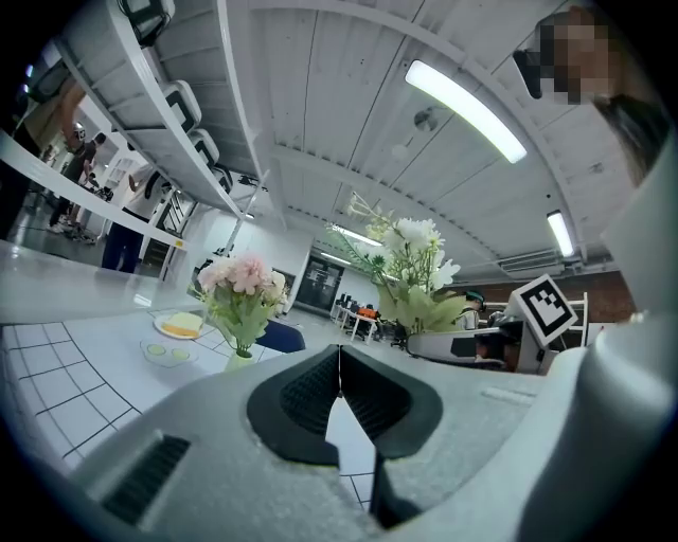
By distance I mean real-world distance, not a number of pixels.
(1) If I drew a straight line from the spot at (356,315) to the spot at (411,136), how long would it be? Use a full sentence.
Solution: The Euclidean distance from the spot at (356,315) to the spot at (411,136) measures 4.05 m.
(2) Find the distance between the spot at (277,335) and the camera. Use a full sentence.
Solution: The spot at (277,335) has a depth from the camera of 0.70 m.
(3) How far away does the spot at (411,136) sit from the point where this was shot? Use a full sentence.
Solution: In this image, the depth of the spot at (411,136) is roughly 1.21 m.
(4) Give the depth of the spot at (420,184) relative to the camera. Use a full sentence.
Solution: Looking through the camera, the spot at (420,184) is about 2.05 m away.
(5) depth from camera for the spot at (293,179)
Use a full sentence.
Solution: The depth of the spot at (293,179) is 2.82 m.
(6) Can you tell how far the spot at (214,232) is from the camera? Use a full sentence.
Solution: The distance between the lens and the spot at (214,232) is 4.05 m.
